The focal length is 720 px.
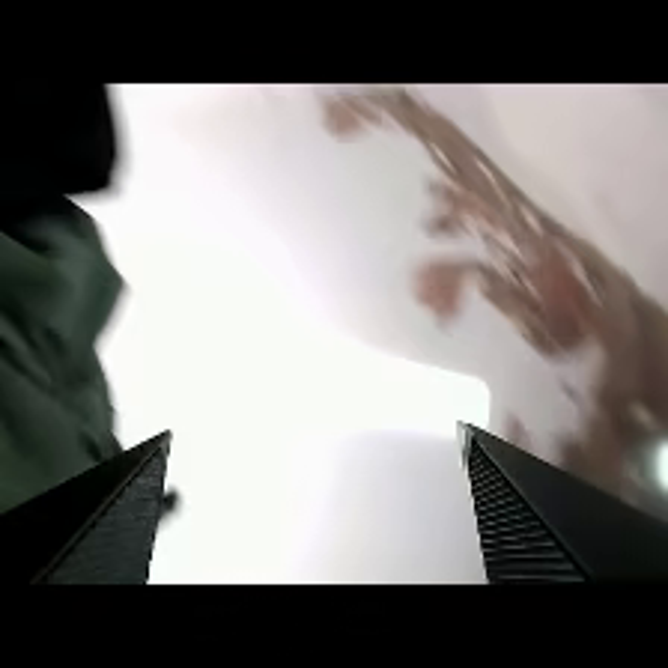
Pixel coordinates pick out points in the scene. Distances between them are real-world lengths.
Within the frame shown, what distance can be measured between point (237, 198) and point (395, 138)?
129 millimetres

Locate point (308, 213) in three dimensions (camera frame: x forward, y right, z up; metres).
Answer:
(0.476, -0.002, 0.088)

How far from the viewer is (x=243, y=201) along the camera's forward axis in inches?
18.17

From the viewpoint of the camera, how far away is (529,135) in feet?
1.82

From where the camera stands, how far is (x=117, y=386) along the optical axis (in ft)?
1.38

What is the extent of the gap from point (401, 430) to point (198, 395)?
137mm

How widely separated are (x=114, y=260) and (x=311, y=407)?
0.501ft

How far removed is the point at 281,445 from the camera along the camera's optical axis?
450mm

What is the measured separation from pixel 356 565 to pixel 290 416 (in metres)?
0.10

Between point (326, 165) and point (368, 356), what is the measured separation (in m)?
0.13

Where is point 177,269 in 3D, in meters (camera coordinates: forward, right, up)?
(0.443, -0.083, 0.047)

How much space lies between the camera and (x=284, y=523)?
447 millimetres

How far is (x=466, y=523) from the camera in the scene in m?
0.48

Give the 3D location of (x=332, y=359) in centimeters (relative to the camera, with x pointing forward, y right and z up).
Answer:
(46.8, 1.4, -0.9)

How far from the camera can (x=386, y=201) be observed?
0.50 metres

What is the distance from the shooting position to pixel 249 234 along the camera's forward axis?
462 millimetres

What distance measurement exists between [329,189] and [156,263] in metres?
0.13

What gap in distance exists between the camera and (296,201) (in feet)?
1.56
